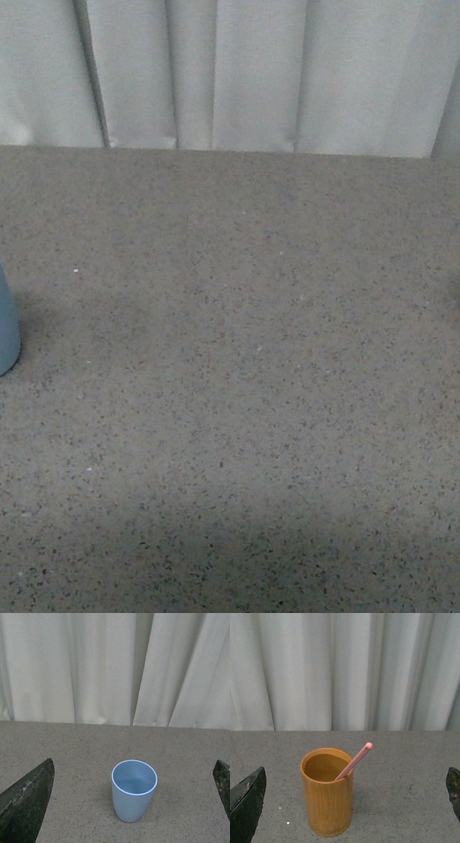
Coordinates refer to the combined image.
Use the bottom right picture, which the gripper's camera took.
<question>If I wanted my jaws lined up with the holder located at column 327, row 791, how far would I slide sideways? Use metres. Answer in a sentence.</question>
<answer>The horizontal offset in the image from the tool tip to the holder located at column 327, row 791 is 0.018 metres to the left.</answer>
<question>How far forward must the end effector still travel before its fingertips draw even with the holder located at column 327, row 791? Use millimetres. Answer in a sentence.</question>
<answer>The fingertips would draw even with the holder located at column 327, row 791 after a forward move of 149 millimetres.</answer>
